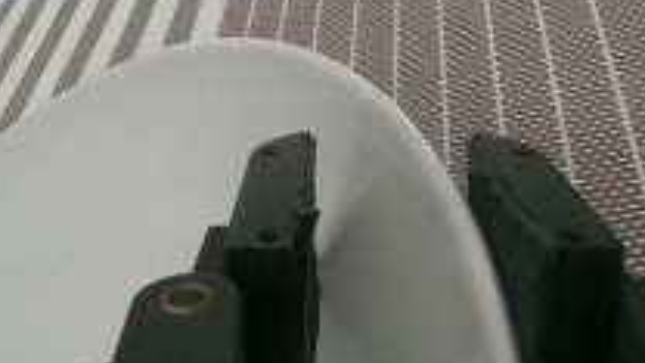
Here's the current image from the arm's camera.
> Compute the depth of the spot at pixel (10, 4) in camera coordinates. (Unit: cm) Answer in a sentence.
The depth is 31.4 cm.
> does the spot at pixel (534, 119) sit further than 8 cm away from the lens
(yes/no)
Yes
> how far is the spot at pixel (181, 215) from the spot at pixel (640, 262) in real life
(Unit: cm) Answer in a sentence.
That's roughly 10.1 cm.
